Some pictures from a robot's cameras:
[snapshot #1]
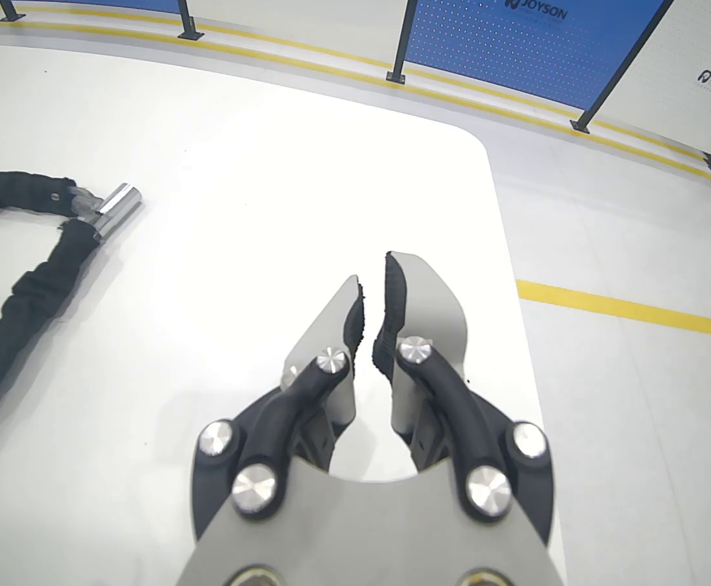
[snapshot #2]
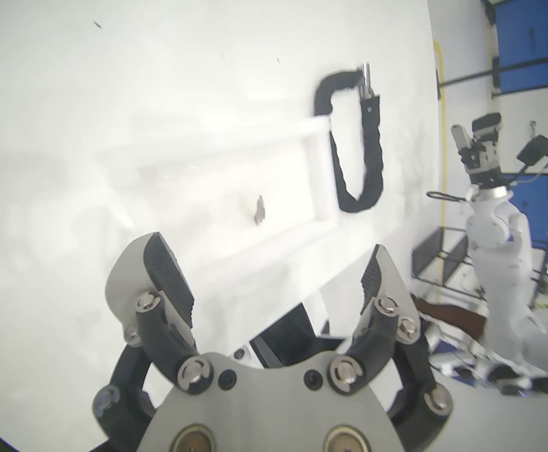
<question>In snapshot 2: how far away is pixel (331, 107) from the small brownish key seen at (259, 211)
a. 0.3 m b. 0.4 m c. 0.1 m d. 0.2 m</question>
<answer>d. 0.2 m</answer>
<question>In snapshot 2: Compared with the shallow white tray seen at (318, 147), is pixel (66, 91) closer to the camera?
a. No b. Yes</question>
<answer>b. Yes</answer>
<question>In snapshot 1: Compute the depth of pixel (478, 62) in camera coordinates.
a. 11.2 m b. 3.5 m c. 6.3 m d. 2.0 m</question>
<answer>d. 2.0 m</answer>
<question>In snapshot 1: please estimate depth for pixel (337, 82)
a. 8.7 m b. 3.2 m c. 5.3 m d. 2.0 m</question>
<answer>d. 2.0 m</answer>
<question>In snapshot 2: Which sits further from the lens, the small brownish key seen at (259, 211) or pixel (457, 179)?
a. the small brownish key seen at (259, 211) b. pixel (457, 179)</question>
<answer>b. pixel (457, 179)</answer>
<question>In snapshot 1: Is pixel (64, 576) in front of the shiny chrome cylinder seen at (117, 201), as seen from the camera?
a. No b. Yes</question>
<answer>b. Yes</answer>
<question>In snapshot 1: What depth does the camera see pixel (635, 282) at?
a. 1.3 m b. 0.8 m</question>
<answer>a. 1.3 m</answer>
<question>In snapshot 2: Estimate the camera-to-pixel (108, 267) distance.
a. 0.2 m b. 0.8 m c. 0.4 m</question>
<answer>a. 0.2 m</answer>
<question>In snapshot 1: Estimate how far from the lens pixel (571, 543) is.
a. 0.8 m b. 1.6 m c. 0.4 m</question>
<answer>a. 0.8 m</answer>
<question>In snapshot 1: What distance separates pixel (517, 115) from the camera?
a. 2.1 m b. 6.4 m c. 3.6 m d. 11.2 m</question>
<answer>a. 2.1 m</answer>
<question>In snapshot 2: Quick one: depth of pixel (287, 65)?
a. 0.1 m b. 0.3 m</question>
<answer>b. 0.3 m</answer>
